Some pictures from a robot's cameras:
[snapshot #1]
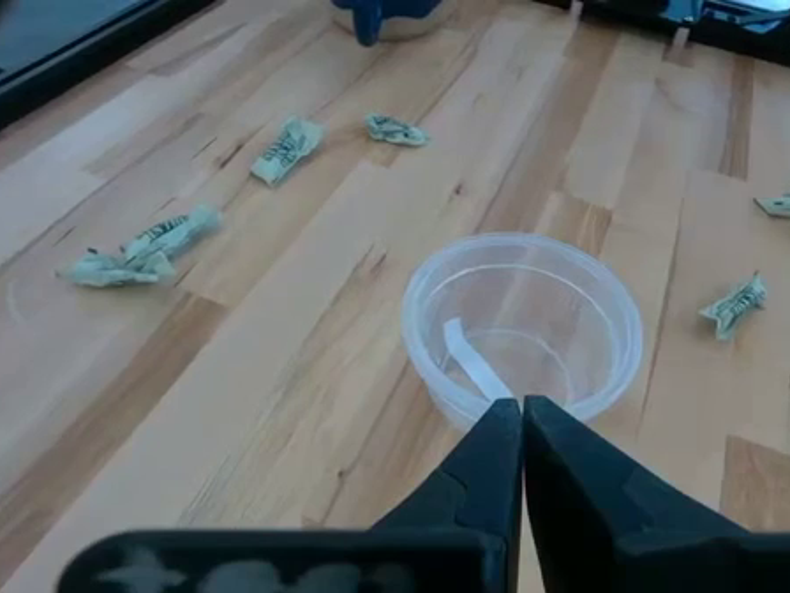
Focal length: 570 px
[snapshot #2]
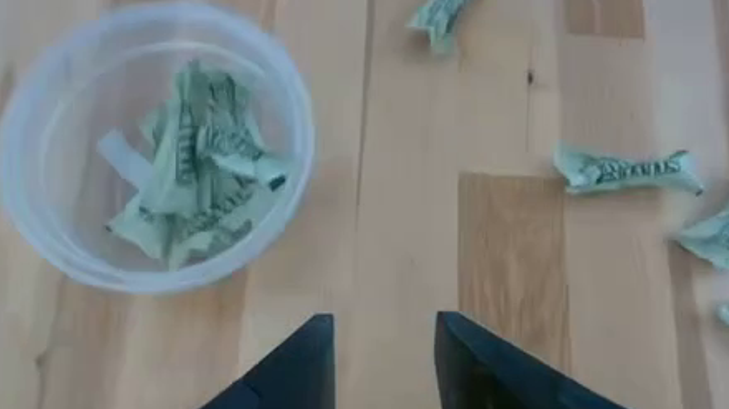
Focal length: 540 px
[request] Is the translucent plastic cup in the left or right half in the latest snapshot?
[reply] Left.
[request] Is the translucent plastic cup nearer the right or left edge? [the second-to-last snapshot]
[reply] Right.
